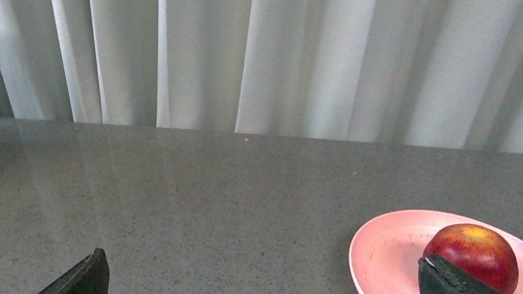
The gripper tips — how far from the apple located at (x=473, y=246)?

35.1 cm.

How far does the arm still need to advance before the fingertips are even with the plate located at (x=387, y=246)?

28.7 cm.

Must the jaws be moved left so they line up with the plate located at (x=387, y=246)? Answer yes or no.

No.

